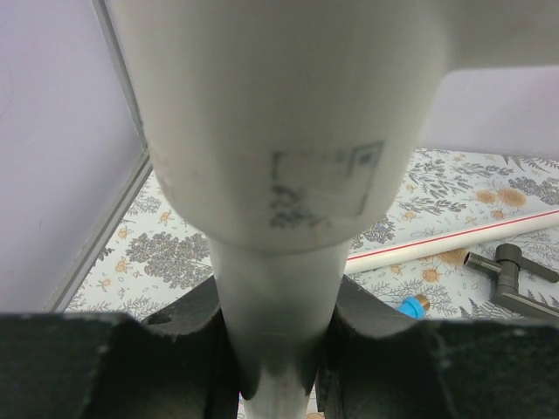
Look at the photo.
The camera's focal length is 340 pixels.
> How far back is the spot at 261,304 relative to the spot at 356,44, as seen by the camera? Give it in inches.
around 1.2in
> Estimate the distance from the camera to the spot at 155,282. Give it in inches.
around 17.1in
> camera to the spot at 11,297 distance pls
Give it in inches.
around 15.9in
